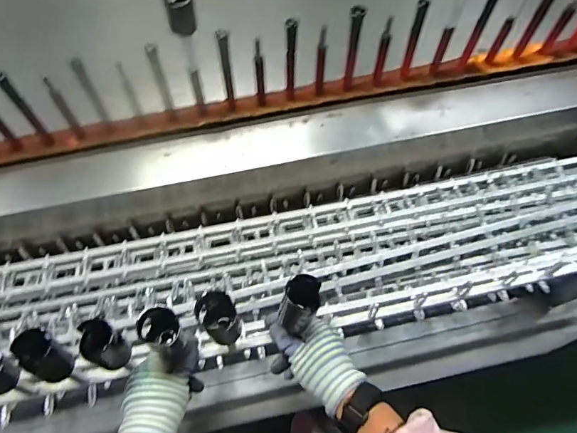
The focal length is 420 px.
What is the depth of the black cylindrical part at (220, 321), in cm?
46.6
